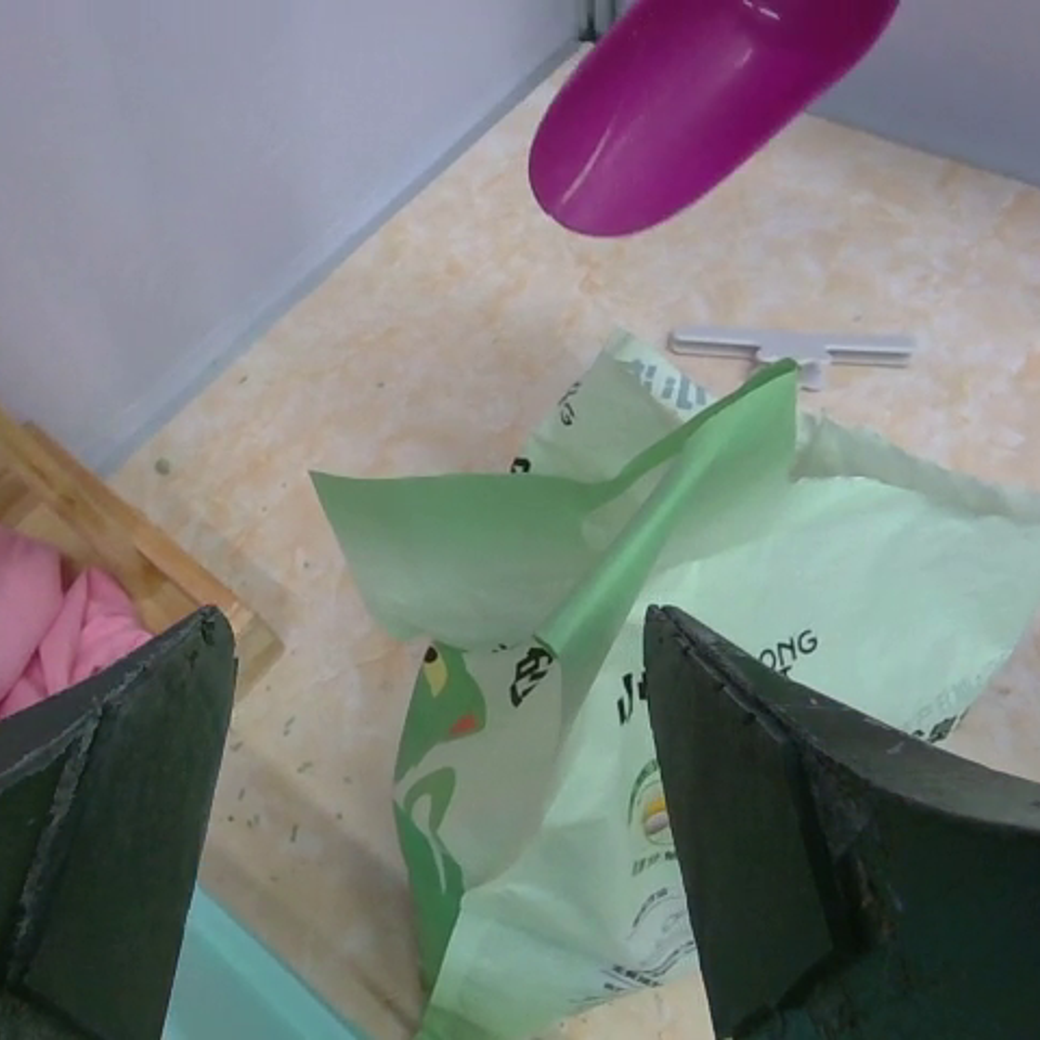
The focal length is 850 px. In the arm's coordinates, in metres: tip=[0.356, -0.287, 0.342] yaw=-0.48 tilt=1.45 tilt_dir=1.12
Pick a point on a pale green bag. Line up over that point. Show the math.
Pale green bag: pixel (887, 575)
Going straight down, the gripper lands at: (571, 910)
Error right in the image: about 0.107 m
Error up in the image: about 0.049 m
Image right, in the arm's axes = (cos(yaw), sin(yaw)) = (cos(-0.48), sin(-0.48)) = (0.887, -0.462)
Image up, in the arm's axes = (-sin(yaw), cos(yaw)) = (0.462, 0.887)
Move = error right * image right + error up * image up = 0.107 * (0.887, -0.462) + 0.049 * (0.462, 0.887) = (0.118, -0.006) m
New position = tip + move = (0.356, -0.287) + (0.118, -0.006) = (0.474, -0.293) m
Distance to move = sqrt(0.118^2 + (-0.006)^2) = 0.118 m
Already lined up (within 0.02 m)? 0.118 >= 0.02, so no
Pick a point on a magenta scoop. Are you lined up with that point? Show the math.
Magenta scoop: pixel (694, 81)
Going straight down, the gripper lands at: (571, 910)
Error right in the image: about 0.073 m
Error up in the image: about 0.182 m
Image right, in the arm's axes = (cos(yaw), sin(yaw)) = (cos(-0.48), sin(-0.48)) = (0.887, -0.462)
Image up, in the arm's axes = (-sin(yaw), cos(yaw)) = (0.462, 0.887)
Move = error right * image right + error up * image up = 0.073 * (0.887, -0.462) + 0.182 * (0.462, 0.887) = (0.149, 0.128) m
New position = tip + move = (0.356, -0.287) + (0.149, 0.128) = (0.505, -0.159) m
Distance to move = sqrt(0.149^2 + 0.128^2) = 0.196 m
Lined up (within 0.02 m)? 0.196 >= 0.02, so no
